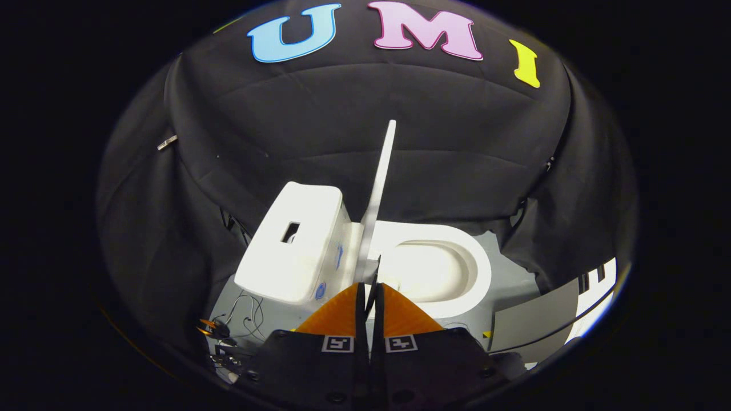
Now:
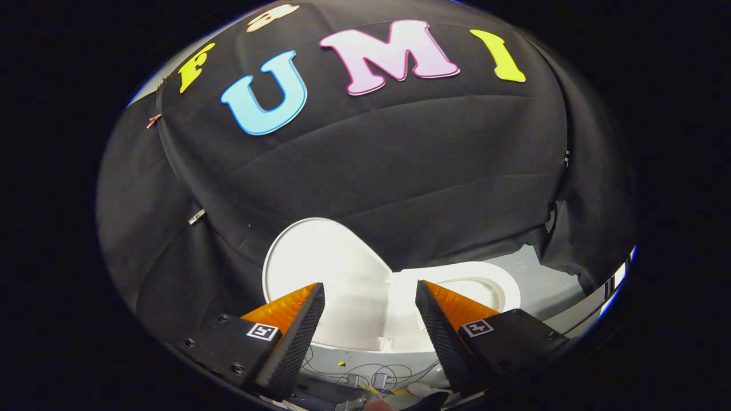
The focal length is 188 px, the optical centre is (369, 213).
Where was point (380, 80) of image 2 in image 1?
[408, 43]
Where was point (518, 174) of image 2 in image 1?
[501, 159]
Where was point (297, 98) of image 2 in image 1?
[322, 38]
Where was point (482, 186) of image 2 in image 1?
[465, 159]
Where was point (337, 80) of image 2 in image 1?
[369, 33]
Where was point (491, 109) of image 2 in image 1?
[497, 97]
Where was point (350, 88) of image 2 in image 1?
[378, 41]
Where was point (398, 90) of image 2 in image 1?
[420, 55]
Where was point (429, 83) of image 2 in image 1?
[450, 59]
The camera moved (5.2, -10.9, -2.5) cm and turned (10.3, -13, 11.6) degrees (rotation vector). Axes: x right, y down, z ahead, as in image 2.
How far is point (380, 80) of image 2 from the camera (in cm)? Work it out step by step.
In image 1: (408, 43)
Lens distortion: too large to triangulate
Depth by eye ≈ 42.2 cm
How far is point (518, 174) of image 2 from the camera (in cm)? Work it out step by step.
In image 1: (501, 159)
Lens distortion: too large to triangulate
Depth by eye ≈ 60.6 cm
